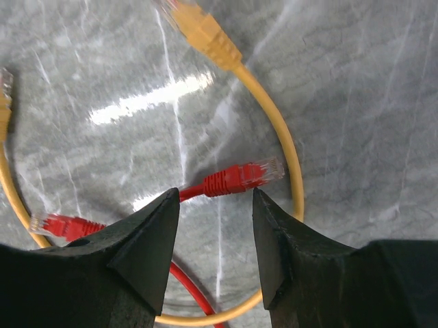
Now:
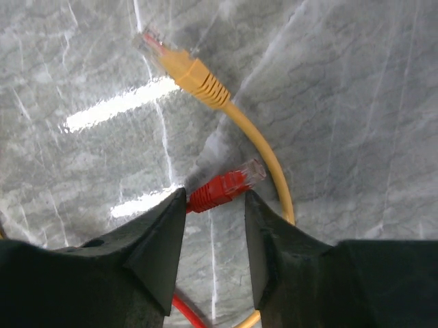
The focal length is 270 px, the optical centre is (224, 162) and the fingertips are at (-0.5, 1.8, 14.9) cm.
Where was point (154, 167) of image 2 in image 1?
[164, 134]
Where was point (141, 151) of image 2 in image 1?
[152, 118]
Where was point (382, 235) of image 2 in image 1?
[398, 217]
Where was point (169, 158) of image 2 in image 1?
[179, 126]
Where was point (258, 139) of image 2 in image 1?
[270, 108]
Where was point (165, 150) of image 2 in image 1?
[176, 117]
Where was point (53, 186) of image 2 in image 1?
[68, 151]
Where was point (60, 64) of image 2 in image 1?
[79, 28]
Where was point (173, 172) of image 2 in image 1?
[183, 140]
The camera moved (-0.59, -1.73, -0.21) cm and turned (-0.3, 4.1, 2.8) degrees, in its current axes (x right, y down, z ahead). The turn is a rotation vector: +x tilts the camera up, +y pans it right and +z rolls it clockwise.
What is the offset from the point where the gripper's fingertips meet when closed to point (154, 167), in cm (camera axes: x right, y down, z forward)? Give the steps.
In image 1: (164, 134)
Lens distortion: small
Without the rotation = (164, 134) rotated by (0.3, -4.1, -2.8) degrees = (142, 136)
Shift in y = 136 − 167 = -31 px
Pixels from centre = 136 − 162 = -26 px
Depth = (focal length × move down − pixels from centre × move ahead) ÷ shift = (270 × (-1.73) − (-26) × (-0.21)) ÷ (-31) = (-467.1 − 5.46) ÷ (-31) = -472.56 ÷ (-31) = 15.2 cm
Right of the camera = (x − centre x) × depth ÷ focal length = (154 − 224) × 15.2 ÷ 270 = -3.9 cm
Down from the camera = (y − centre y) × depth ÷ focal length = (167 − 162) × 15.2 ÷ 270 = 0.3 cm
From the fingertips = (right, down, depth) − fingertips = (-3.9, 0.3, 15.2) − (-0.5, 1.8, 14.9) = (-3.4, -1.5, 0.3) cm
Would closing now pinch that exact spot? maybe
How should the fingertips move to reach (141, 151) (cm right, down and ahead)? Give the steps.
In image 1: (152, 118)
Lens distortion: small
Without the rotation = (152, 118) rotated by (0.3, -4.1, -2.8) degrees = (129, 120)
Shift in y = 120 − 151 = -31 px
Pixels from centre = 120 − 162 = -42 px
Depth = (focal length × move down − pixels from centre × move ahead) ÷ shift = (270 × (-1.73) − (-42) × (-0.21)) ÷ (-31) = (-467.1 − 8.82) ÷ (-31) = -475.92 ÷ (-31) = 15.4 cm
Right of the camera = (x − centre x) × depth ÷ focal length = (141 − 224) × 15.4 ÷ 270 = -4.7 cm
Down from the camera = (y − centre y) × depth ÷ focal length = (151 − 162) × 15.4 ÷ 270 = -0.6 cm
From the fingertips = (right, down, depth) − fingertips = (-4.7, -0.6, 15.4) − (-0.5, 1.8, 14.9) = (-4.2, -2.4, 0.5) cm
Would closing now pinch that exact spot? no
